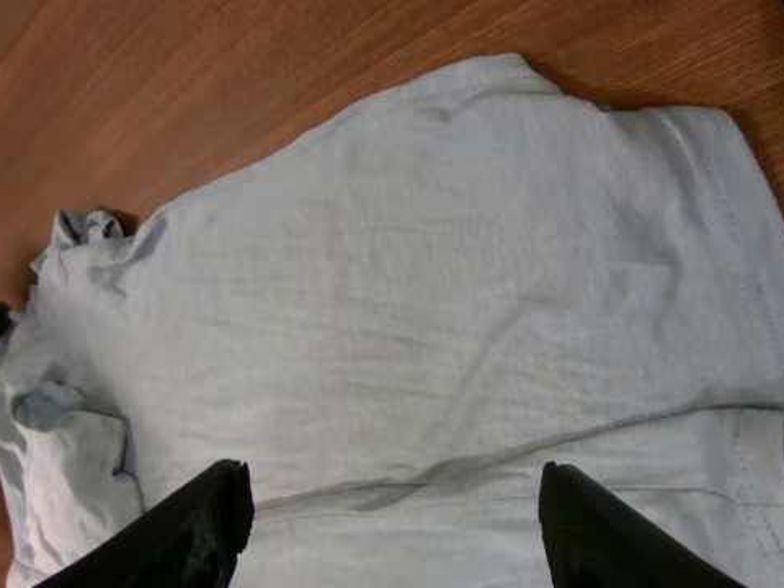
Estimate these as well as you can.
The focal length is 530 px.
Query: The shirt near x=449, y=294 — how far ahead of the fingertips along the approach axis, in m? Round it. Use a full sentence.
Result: Ignoring sideways offset, the shirt near x=449, y=294 is ahead of the fingertips along the gripper's pointing direction by 0.17 meters.
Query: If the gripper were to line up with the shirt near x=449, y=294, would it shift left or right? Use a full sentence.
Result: To bring the tool in line with the shirt near x=449, y=294, nudge it right.
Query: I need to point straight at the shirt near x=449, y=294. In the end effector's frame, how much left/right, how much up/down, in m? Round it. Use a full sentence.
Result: The alignment correction needed for the shirt near x=449, y=294 in the gripper's own frame is 0.03 meters right and 0.04 meters down.
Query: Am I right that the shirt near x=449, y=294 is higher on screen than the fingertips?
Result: Yes.
